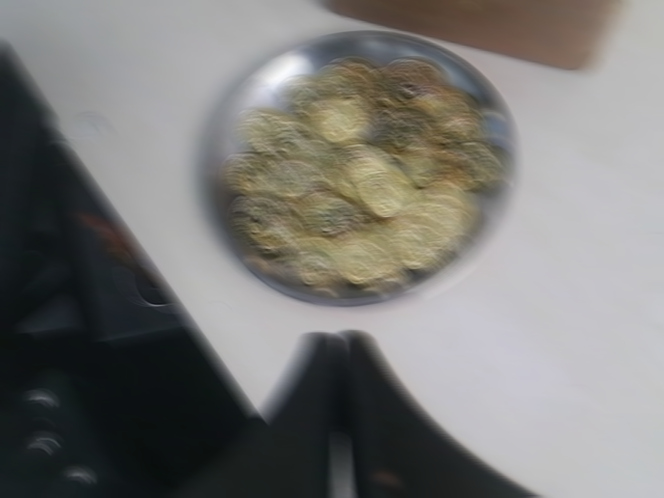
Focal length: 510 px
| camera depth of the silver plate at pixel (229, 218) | 34.8 cm |
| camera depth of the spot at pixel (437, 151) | 34.2 cm |
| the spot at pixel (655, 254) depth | 30.0 cm |
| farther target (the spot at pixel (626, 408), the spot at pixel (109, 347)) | the spot at pixel (109, 347) |
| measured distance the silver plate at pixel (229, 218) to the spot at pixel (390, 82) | 15.0 cm |
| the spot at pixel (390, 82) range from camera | 36.6 cm |
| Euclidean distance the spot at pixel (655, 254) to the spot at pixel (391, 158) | 16.7 cm |
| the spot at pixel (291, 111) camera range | 37.5 cm |
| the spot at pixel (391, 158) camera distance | 35.0 cm |
